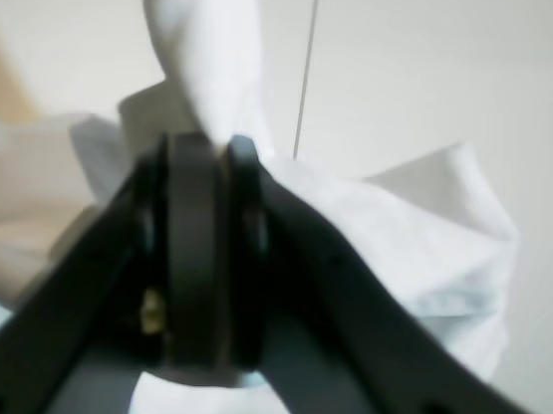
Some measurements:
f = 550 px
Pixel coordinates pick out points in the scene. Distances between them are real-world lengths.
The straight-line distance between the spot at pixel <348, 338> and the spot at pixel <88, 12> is 194 millimetres.
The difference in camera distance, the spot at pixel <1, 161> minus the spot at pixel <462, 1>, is -108 millimetres.
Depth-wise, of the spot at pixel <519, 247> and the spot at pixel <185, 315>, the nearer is the spot at pixel <185, 315>.
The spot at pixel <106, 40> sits 217 millimetres from the camera.
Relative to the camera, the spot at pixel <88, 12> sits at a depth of 214 millimetres.
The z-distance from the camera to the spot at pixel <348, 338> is 68 millimetres.
